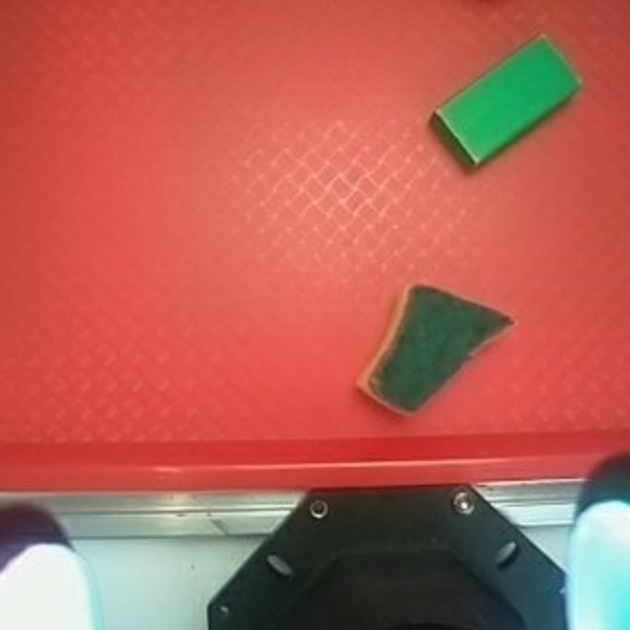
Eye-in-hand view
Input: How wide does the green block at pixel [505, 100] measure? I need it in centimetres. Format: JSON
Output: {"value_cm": 3.0}
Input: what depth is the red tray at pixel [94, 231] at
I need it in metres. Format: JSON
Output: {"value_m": 0.293}
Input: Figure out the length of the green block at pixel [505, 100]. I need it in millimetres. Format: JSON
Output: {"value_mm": 65}
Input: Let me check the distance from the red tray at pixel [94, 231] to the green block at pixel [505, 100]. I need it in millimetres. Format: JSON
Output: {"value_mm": 191}
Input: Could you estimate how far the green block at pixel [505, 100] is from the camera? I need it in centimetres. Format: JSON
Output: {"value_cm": 28.4}
